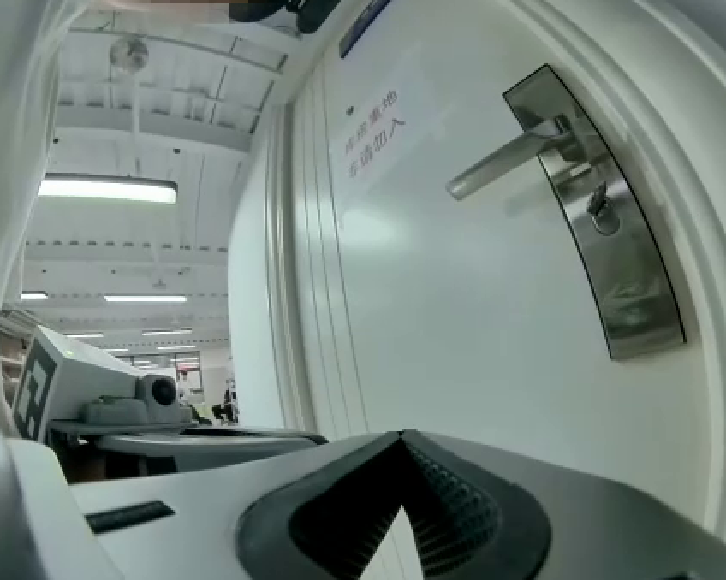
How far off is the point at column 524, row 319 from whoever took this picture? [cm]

24

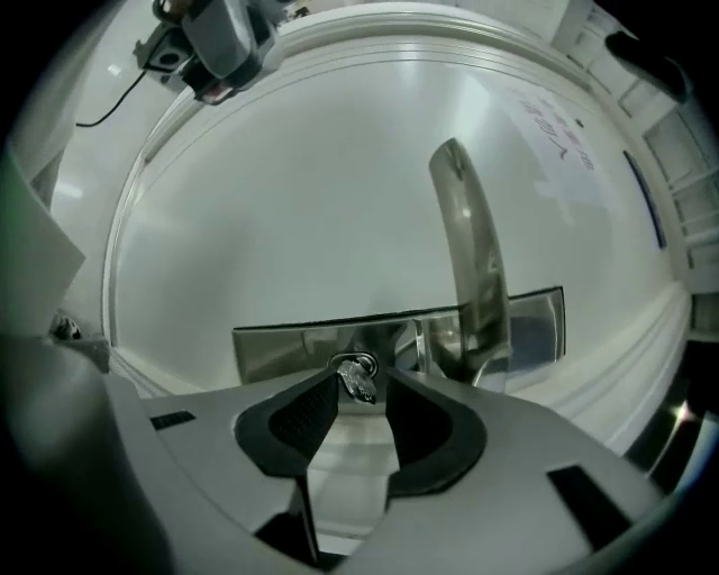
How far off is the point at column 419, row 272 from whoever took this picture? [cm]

14

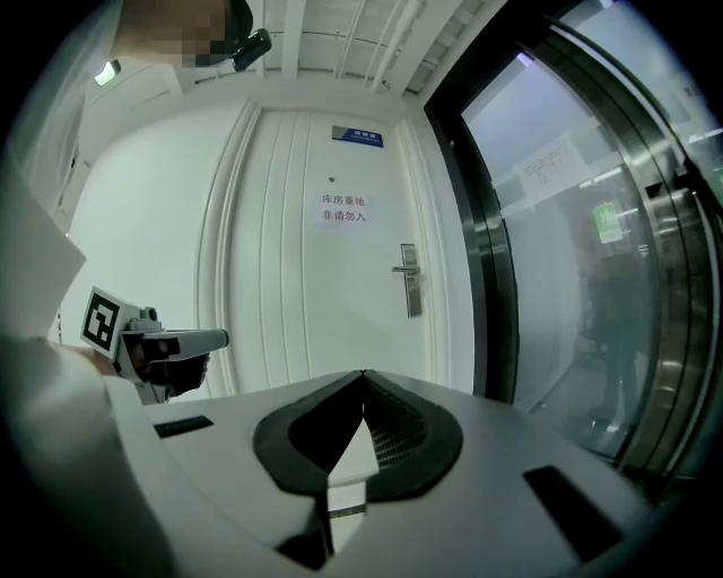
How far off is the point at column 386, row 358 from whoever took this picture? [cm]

69

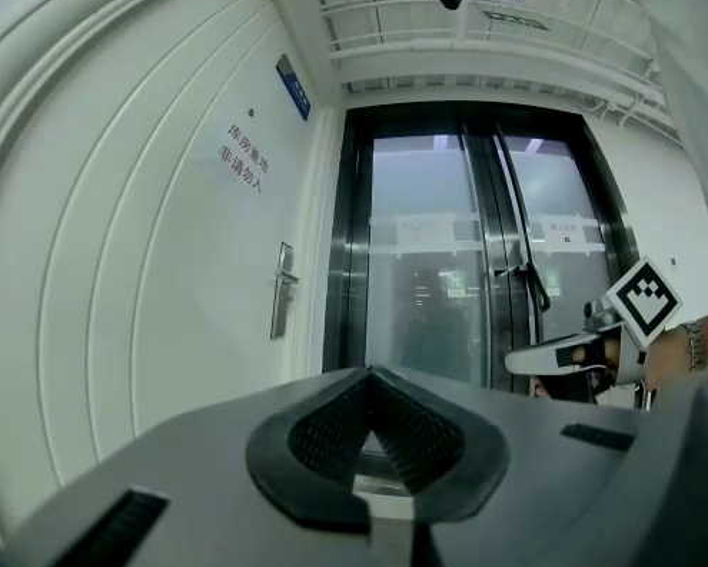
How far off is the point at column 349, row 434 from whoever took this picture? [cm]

9

